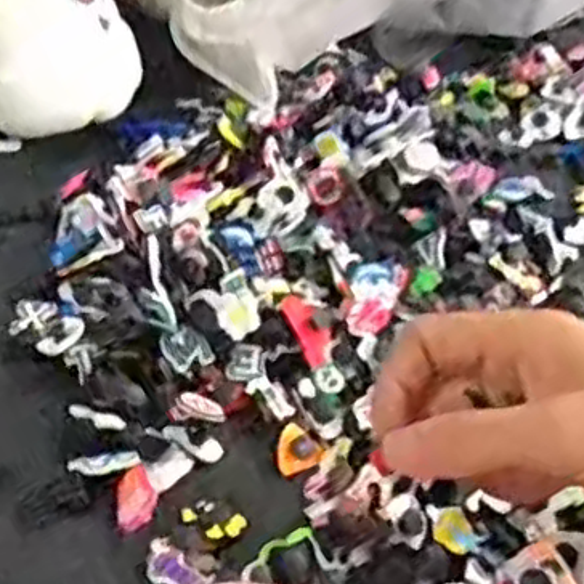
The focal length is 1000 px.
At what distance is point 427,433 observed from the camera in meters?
0.33

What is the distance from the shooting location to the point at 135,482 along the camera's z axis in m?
0.43

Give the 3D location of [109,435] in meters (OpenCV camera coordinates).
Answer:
(-0.083, 0.065, 0.445)

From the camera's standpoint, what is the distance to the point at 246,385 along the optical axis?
1.603 ft

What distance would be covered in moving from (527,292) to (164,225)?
20.6cm

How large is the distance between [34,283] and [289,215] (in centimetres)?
15.8

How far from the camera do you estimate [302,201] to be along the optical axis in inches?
23.94

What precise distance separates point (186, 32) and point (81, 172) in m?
0.16

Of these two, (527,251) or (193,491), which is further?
(527,251)

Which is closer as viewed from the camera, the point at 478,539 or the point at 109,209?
the point at 478,539

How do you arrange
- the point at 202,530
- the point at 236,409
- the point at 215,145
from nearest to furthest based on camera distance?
the point at 202,530, the point at 236,409, the point at 215,145

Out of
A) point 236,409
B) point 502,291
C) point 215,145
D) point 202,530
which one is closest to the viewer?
point 202,530

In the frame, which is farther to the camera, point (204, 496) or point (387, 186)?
point (387, 186)

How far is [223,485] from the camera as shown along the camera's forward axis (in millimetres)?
441

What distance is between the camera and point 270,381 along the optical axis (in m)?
0.49

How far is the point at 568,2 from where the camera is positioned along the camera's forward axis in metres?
0.77

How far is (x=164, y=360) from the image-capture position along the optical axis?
48.4cm

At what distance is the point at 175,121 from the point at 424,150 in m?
0.16

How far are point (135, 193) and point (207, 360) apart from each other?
14.1 cm

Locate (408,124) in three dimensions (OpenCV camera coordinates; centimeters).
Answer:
(7.3, -10.7, 66.9)

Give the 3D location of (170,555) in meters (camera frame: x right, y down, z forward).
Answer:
(-0.050, 0.110, 0.405)

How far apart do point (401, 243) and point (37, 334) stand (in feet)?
0.73

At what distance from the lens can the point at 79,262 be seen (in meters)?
0.53
